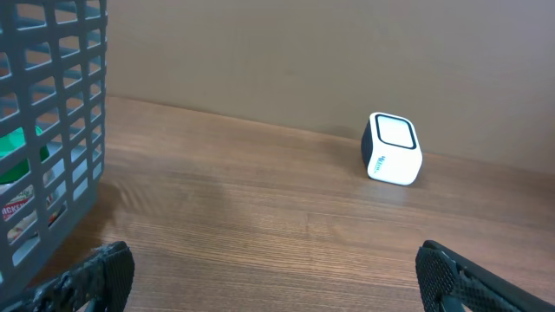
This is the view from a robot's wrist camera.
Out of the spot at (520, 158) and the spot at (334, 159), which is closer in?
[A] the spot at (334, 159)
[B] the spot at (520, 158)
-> A
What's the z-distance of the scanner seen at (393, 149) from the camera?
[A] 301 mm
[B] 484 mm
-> B
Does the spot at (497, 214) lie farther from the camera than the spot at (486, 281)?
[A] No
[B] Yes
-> B
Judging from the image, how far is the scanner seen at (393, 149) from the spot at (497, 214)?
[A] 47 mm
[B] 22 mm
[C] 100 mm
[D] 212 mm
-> D
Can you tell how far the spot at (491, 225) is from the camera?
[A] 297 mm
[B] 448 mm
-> B
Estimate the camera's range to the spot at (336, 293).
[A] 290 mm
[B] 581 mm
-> A
